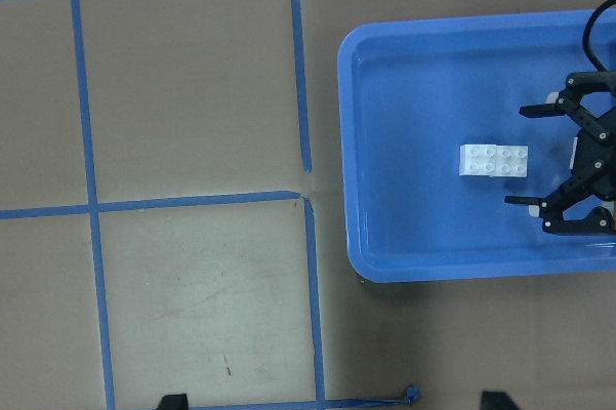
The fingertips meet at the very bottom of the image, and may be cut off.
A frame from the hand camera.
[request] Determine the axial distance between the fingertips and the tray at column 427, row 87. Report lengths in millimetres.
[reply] 374 millimetres.
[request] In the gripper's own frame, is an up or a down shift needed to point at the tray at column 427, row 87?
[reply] Up.
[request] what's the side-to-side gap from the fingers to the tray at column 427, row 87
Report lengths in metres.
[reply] 0.122 metres to the right.
